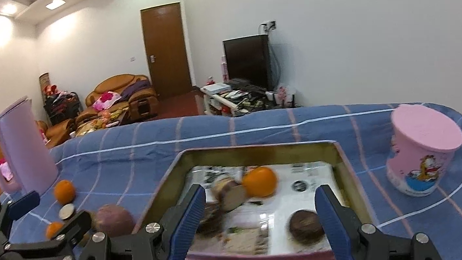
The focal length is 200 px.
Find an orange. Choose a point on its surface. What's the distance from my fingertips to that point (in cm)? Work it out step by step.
Where the fingertips would meet: pixel (260, 190), depth ≈ 12.9 cm
Orange: pixel (259, 182), depth ≈ 21.7 cm
Forward = object depth − fingertip depth = 21.7 − 12.9 = 8.8 cm
Right of the fingertips ≈ 0.0 cm
Down from the fingertips ≈ 1.5 cm
Distance = √(forward² + right² + down²) = √(8.8² + 0.0² + 1.5²) = 8.9 cm
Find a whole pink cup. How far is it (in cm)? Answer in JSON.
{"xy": [426, 139], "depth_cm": 15.6}
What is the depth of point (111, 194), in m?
0.24
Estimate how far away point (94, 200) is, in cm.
22.9
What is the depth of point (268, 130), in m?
0.28
